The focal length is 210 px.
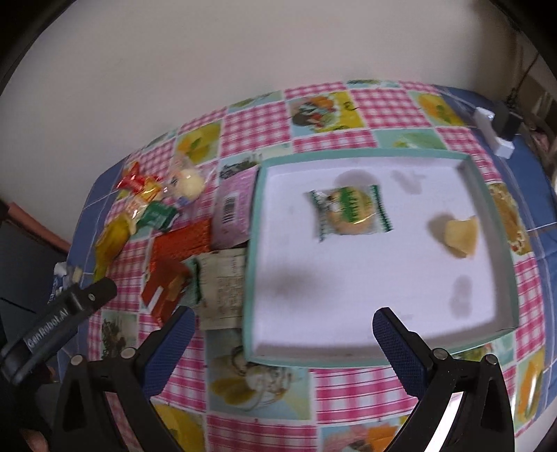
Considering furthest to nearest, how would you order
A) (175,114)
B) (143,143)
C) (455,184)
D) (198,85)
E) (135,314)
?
(143,143) → (175,114) → (198,85) → (135,314) → (455,184)

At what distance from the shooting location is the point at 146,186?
306 millimetres

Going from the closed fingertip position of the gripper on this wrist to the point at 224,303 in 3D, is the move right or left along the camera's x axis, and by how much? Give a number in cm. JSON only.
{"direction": "left", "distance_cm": 5.9}

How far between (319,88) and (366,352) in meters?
0.438

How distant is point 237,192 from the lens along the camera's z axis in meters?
0.234

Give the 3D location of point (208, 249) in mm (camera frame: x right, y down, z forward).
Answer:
(-90, 5, 250)

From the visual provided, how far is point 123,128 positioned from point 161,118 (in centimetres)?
12.7

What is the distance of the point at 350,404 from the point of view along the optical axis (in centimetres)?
15.5

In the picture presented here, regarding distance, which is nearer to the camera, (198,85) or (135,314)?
(135,314)

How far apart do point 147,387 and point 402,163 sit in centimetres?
31.4

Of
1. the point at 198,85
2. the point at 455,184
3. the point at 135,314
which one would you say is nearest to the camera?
the point at 455,184

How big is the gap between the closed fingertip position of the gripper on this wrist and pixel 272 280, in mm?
94

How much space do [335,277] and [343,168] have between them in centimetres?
14.0

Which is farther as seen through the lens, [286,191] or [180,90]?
[180,90]

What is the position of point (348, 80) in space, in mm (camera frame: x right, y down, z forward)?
(138, -342, 332)

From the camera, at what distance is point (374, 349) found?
0.171 m

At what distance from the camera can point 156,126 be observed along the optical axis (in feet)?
1.337

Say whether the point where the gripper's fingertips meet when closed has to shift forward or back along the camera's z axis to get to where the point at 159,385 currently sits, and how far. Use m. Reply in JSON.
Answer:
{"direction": "back", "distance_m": 0.067}

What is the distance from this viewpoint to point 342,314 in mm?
192

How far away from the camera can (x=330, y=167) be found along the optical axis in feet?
0.840

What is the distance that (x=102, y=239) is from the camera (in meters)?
0.278

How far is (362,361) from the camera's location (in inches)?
6.02

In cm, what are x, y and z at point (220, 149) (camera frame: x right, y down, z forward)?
(-10.8, -16.5, 33.5)

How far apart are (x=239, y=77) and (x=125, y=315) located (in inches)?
19.11

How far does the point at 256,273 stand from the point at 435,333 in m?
0.194

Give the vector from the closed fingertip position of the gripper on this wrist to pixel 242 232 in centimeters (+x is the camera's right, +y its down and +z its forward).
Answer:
(-4.1, -4.9, 8.8)

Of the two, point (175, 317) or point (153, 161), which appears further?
point (153, 161)
